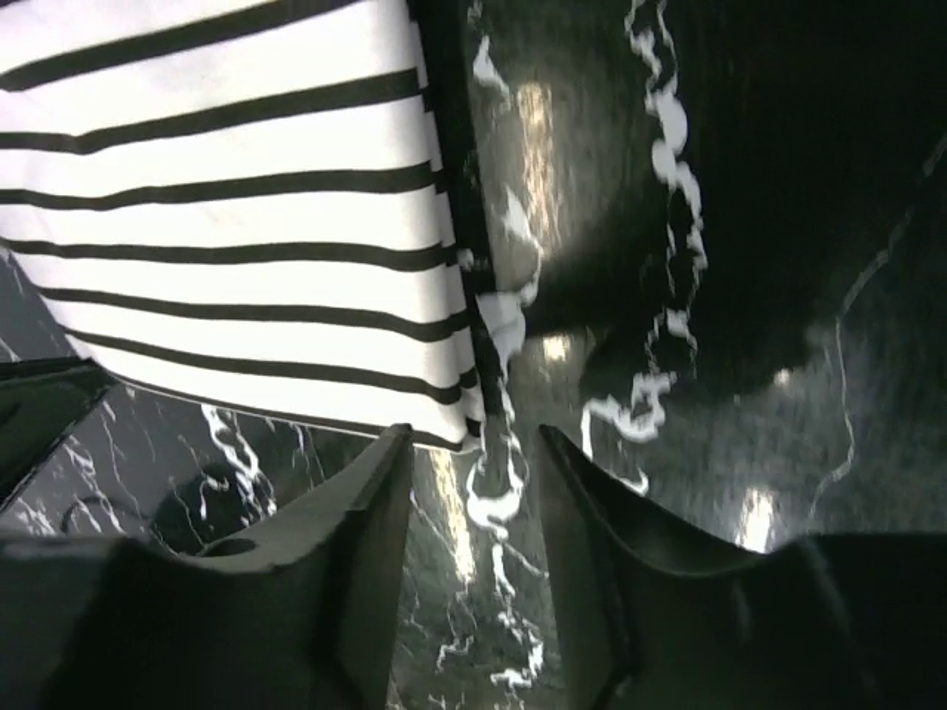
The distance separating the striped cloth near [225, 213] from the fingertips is 9.2 centimeters.
